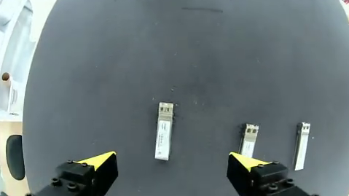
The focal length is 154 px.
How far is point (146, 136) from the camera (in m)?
0.157
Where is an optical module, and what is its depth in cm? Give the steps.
Position in the image: (164, 130)
Edge pixels: (161, 159), (166, 102)
Span in the image = sqrt((166 - 161)^2 + (159 - 102)^2) = 57 px
True span: about 5.8 cm
Distance from the camera = focal length * true span / span in the image = 154 * 5.8 / 57 = 15.7 cm
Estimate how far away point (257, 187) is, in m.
0.057
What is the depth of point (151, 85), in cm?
16.3
